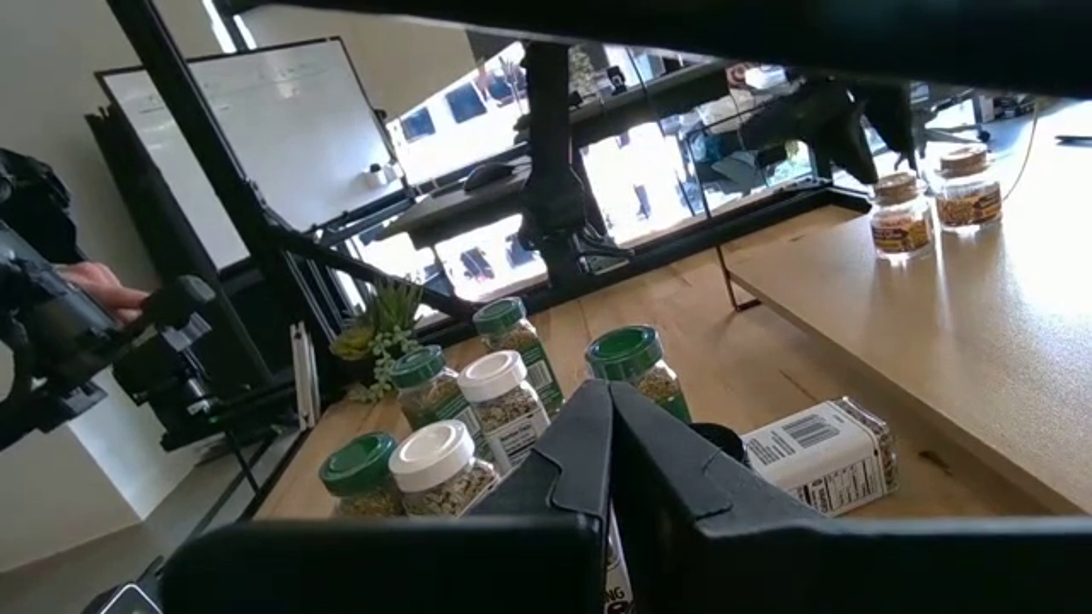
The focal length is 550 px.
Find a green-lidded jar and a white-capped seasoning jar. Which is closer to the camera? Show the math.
Green-lidded jar: pixel (623, 355), depth ≈ 30.7 cm
White-capped seasoning jar: pixel (499, 391), depth ≈ 34.6 cm
Depths: 30.7 < 34.6
Answer: green-lidded jar
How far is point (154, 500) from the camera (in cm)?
277.3
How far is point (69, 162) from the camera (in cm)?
230.3
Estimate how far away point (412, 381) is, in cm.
41.9
